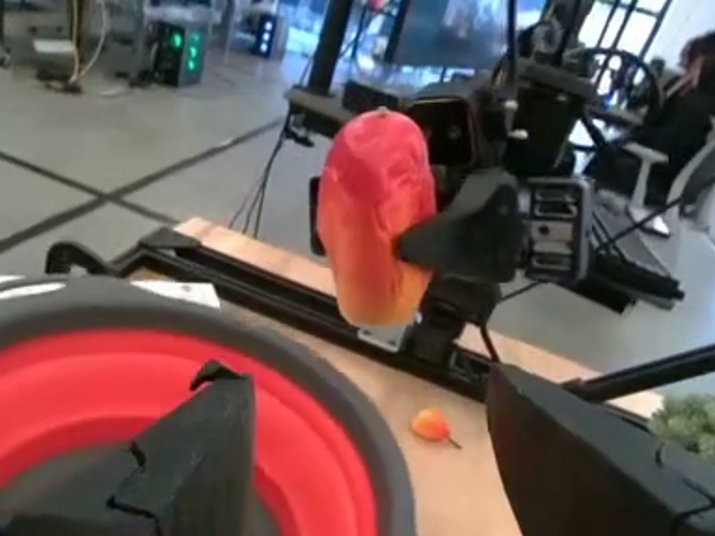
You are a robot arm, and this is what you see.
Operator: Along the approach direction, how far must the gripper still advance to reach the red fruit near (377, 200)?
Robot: approx. 186 mm
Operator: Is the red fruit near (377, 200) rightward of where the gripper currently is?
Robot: yes
